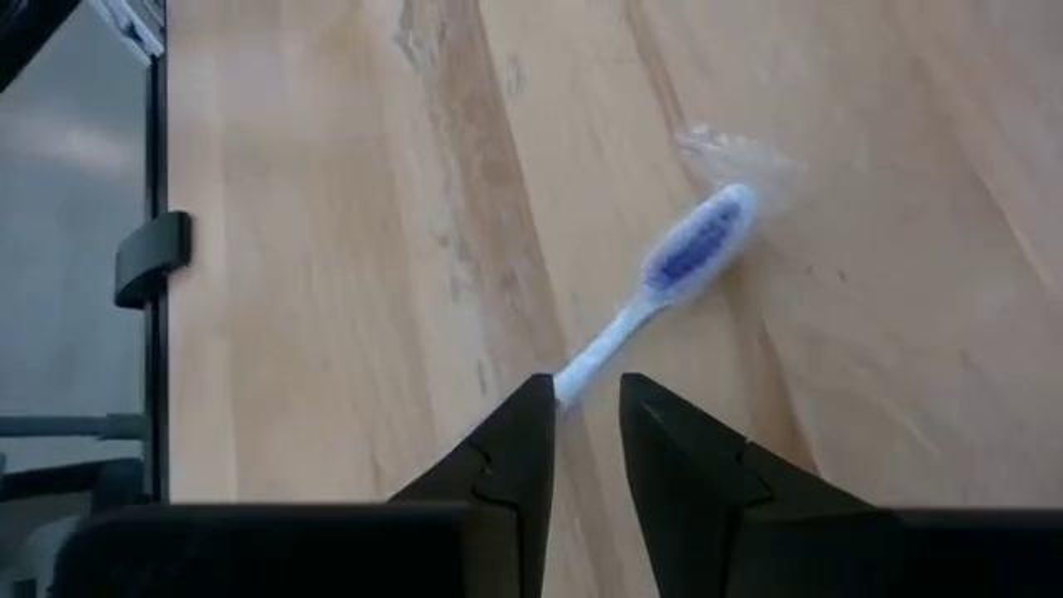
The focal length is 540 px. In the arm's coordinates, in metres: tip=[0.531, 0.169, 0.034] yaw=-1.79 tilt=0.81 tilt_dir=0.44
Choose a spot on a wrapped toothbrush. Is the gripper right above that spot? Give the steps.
Wrapped toothbrush: at (655, 298)
Going straight down, the gripper lands at: (633, 400)
Offset right in the picture ≈ 0.007 m
Offset up in the picture ≈ 0.024 m
Picture right, in the arm's axes = (cos(yaw), sin(yaw)) = (cos(-1.79), sin(-1.79)) = (-0.217, -0.976)
Picture up, in the arm's axes = (-sin(yaw), cos(yaw)) = (0.976, -0.217)
Move = offset right × picture right + offset up × picture up = 0.007 × (-0.217, -0.976) + 0.024 × (0.976, -0.217) = (0.022, -0.012) m
Target = tip + move = (0.531, 0.169) + (0.022, -0.012) = (0.553, 0.157) m
Length of the move = √(0.022² + (-0.012)²) = 0.025 m
Lined up (within 0.02 m)? 0.025 ≥ 0.02, so no
